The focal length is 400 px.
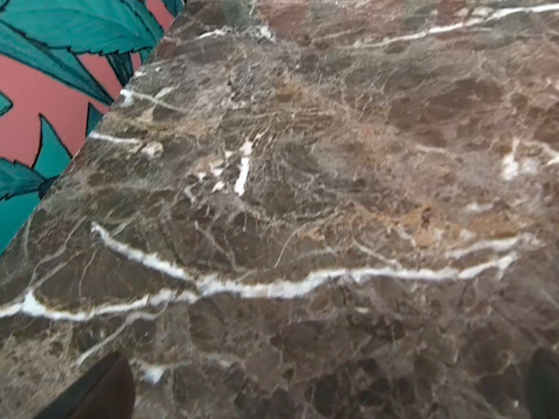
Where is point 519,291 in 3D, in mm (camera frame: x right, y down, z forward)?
(101, 32, 166)

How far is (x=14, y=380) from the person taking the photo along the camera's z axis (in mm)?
218

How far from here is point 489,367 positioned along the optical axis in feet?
0.51

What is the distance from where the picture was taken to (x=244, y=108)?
0.28m

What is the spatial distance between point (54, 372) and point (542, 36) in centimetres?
32.7

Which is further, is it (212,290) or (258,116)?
(258,116)

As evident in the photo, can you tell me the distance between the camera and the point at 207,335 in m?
0.20

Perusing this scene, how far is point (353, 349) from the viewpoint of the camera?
0.18 meters

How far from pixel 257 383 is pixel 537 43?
0.817ft

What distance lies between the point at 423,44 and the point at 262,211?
0.16 meters

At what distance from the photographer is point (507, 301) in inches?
6.52

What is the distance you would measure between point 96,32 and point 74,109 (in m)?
0.07

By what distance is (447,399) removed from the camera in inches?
6.15

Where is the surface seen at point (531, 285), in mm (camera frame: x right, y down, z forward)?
(107, 30, 166)

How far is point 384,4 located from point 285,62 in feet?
0.32

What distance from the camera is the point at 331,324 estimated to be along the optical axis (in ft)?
0.61

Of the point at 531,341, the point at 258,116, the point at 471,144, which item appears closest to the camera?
the point at 531,341

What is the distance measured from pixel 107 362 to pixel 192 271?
12.0cm

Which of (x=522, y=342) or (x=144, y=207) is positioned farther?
(x=144, y=207)

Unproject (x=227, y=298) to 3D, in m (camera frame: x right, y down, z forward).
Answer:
(-0.023, 0.038, 0.207)

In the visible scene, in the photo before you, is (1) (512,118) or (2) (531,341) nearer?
(2) (531,341)

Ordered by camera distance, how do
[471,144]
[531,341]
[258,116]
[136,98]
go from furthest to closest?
[136,98]
[258,116]
[471,144]
[531,341]

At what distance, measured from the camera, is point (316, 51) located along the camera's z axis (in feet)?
0.96
